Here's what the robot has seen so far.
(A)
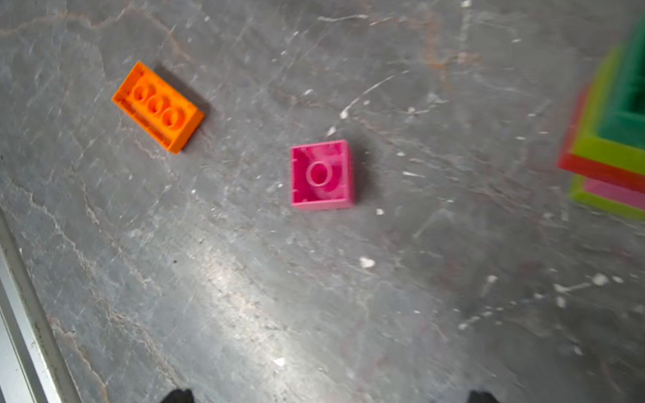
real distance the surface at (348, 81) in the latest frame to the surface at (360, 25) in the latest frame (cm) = 3.5
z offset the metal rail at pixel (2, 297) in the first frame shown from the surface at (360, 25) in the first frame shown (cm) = 4.7
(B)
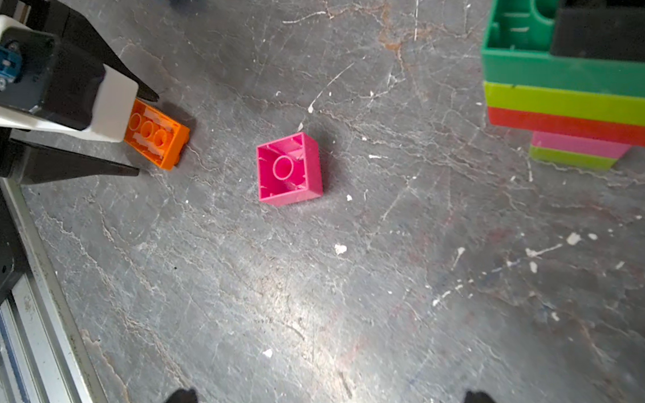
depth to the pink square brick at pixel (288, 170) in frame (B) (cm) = 22.3
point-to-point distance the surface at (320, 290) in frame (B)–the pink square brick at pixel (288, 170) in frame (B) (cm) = 6.7
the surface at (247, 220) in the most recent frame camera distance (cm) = 24.9
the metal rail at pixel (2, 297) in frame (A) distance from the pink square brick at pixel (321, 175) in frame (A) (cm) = 25.0
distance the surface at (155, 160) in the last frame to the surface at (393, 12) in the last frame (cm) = 18.7
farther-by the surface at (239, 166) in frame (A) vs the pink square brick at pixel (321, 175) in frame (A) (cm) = 3.4
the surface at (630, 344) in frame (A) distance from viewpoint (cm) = 17.3
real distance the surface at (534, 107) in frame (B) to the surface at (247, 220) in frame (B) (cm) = 17.7
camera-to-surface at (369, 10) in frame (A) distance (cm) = 23.6
